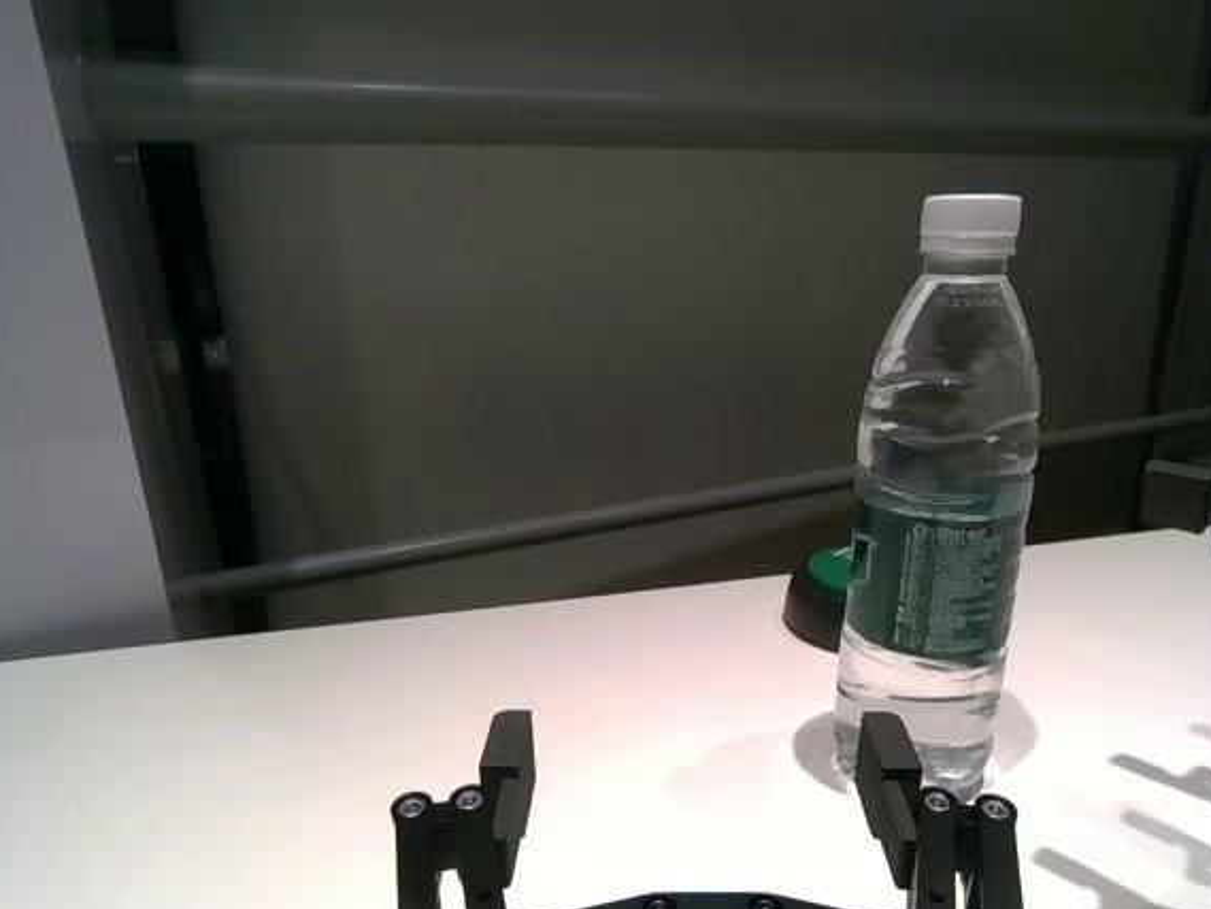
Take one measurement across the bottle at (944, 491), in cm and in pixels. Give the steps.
Actual size ≈ 5.8 cm
Opposite edges: (856, 479), (1028, 503)
Size in the image = √((1028 − 856)² + (503 − 479)²) = 174 px
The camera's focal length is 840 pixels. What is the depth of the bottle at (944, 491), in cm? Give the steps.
Depth = focal length × actual size ÷ size in the image = 840 × 5.8 ÷ 174 = 28.0 cm
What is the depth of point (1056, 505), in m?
1.34
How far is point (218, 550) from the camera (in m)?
0.82
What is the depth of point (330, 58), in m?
0.73
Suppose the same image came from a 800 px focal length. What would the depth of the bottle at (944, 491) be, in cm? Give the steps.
Depth = focal length × actual size ÷ size in the image = 800 × 5.8 ÷ 174 = 26.7 cm
